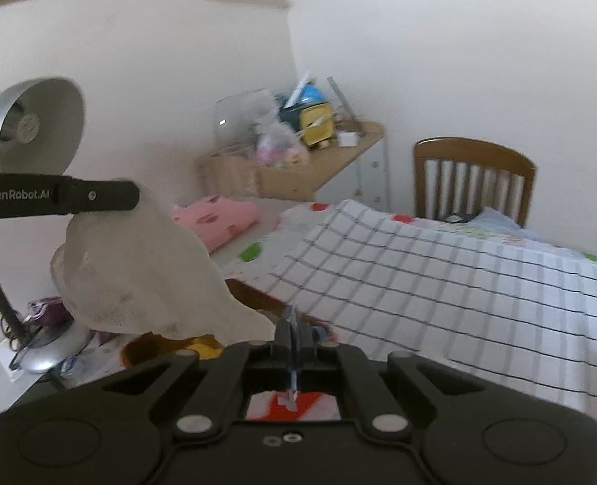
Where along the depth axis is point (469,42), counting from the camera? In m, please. 0.879 meters
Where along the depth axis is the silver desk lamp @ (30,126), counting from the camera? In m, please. 0.286 meters
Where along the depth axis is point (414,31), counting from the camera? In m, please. 0.958 meters
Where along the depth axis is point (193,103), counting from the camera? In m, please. 0.868 meters
